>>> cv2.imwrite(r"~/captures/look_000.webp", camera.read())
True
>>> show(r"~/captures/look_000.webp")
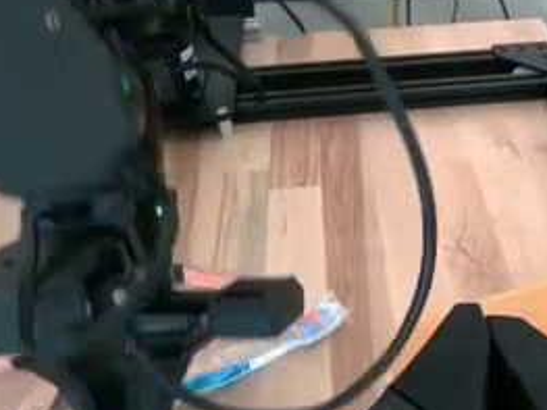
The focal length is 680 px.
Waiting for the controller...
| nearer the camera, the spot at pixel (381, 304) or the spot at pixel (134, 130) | The spot at pixel (134, 130). |
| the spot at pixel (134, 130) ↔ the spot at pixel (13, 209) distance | 14.6 in. |
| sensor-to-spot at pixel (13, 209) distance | 23.8 in. |
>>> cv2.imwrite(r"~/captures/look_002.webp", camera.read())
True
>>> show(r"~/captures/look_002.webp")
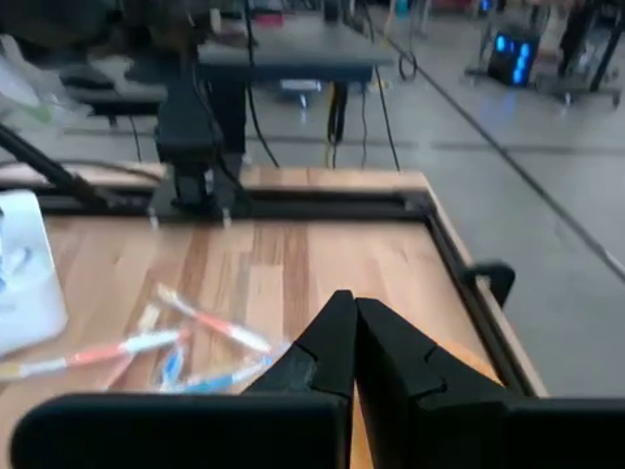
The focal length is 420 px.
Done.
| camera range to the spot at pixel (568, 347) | 64.3 in. |
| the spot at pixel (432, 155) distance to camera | 118.1 in. |
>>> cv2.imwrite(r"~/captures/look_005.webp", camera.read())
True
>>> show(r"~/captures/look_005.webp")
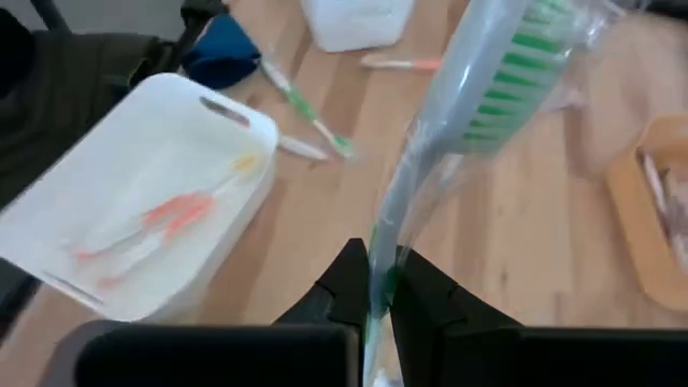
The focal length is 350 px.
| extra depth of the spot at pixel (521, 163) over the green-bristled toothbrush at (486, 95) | 13.7 in. |
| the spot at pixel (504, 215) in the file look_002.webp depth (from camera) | 94.7 in. |
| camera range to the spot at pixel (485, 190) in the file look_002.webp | 103.3 in. |
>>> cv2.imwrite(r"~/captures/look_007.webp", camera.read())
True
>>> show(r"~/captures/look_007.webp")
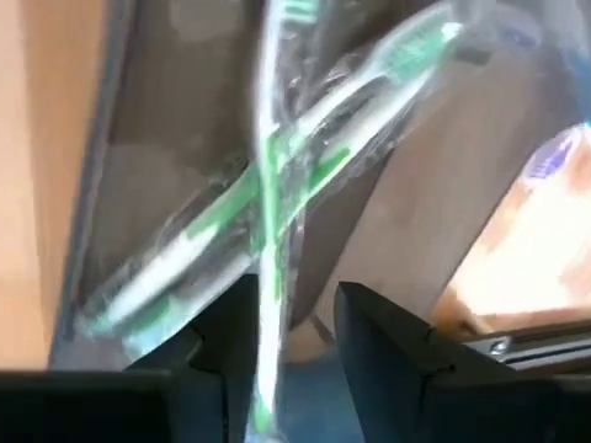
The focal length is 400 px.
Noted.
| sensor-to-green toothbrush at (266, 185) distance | 6.4 in. |
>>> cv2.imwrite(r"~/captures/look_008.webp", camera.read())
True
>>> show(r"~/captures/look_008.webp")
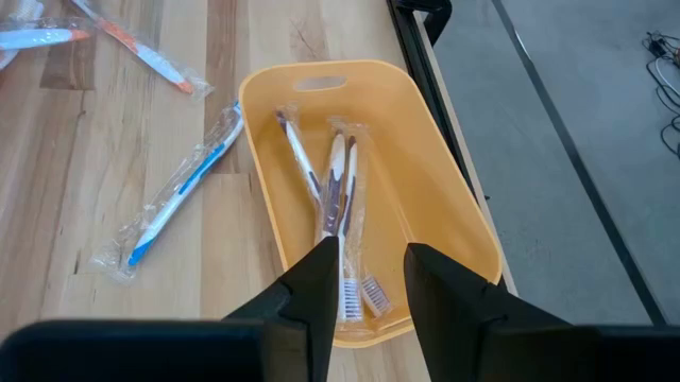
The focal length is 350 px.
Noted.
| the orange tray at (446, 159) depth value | 10.4 in. |
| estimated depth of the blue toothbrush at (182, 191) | 10.9 in. |
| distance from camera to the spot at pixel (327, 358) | 3.2 in. |
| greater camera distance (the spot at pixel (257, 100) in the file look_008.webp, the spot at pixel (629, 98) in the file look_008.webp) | The spot at pixel (629, 98) in the file look_008.webp. |
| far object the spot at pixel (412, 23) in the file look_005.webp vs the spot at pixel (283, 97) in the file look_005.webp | The spot at pixel (412, 23) in the file look_005.webp. |
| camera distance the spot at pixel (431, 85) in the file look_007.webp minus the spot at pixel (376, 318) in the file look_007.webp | 3.9 in. |
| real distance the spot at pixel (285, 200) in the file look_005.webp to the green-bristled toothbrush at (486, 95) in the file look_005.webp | 12.1 in. |
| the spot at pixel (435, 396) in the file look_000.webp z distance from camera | 2.7 in. |
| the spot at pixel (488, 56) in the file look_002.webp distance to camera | 186.1 in. |
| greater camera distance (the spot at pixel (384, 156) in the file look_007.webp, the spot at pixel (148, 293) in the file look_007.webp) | The spot at pixel (384, 156) in the file look_007.webp. |
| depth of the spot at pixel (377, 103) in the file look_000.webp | 25.5 in. |
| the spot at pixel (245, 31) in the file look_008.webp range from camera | 14.9 in. |
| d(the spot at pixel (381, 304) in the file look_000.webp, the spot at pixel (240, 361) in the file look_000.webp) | 4.0 in. |
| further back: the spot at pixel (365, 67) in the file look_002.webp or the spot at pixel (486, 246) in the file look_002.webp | The spot at pixel (486, 246) in the file look_002.webp. |
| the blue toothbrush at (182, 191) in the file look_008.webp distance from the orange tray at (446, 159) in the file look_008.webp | 8.3 in. |
